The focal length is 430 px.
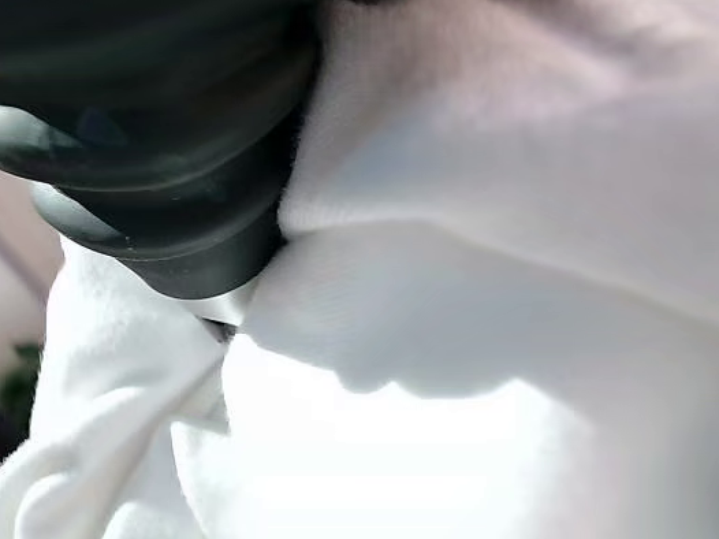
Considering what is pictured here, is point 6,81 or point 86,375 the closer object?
point 6,81

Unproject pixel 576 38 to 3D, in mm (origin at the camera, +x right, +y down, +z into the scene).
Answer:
(30, -32, 63)

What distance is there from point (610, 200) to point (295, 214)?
4.9 centimetres

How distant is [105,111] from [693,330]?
0.338ft

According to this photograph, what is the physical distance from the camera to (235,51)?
0.07 meters

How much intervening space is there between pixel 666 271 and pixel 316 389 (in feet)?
0.20

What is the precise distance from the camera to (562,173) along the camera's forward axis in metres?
0.06

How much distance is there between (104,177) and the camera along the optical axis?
6.8cm

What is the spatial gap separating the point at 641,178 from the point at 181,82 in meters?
0.07

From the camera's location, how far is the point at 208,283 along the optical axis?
81mm

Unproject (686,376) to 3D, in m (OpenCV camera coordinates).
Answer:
(0.057, 0.019, 0.079)

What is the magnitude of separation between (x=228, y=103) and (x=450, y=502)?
0.07m

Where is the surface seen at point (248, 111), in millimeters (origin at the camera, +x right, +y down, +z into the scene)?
(-18, -26, 70)

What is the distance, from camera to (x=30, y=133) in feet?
0.21

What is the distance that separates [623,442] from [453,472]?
0.105 feet

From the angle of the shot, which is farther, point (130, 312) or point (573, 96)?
point (130, 312)

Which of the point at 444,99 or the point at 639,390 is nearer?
the point at 444,99

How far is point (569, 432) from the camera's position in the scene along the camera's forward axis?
0.240 feet

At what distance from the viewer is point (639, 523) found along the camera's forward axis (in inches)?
3.09

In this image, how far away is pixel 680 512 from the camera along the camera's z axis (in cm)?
8.1

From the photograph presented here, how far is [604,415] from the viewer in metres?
0.08
